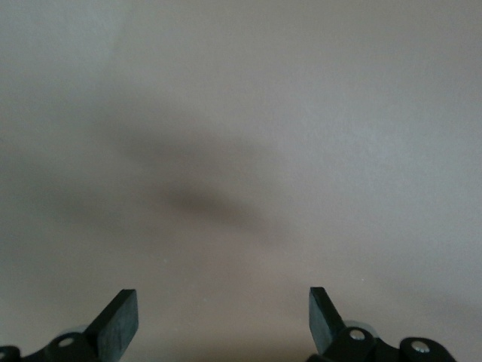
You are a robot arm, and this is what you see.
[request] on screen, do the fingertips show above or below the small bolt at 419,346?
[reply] above
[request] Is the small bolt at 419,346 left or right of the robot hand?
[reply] right
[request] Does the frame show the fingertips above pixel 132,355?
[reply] yes
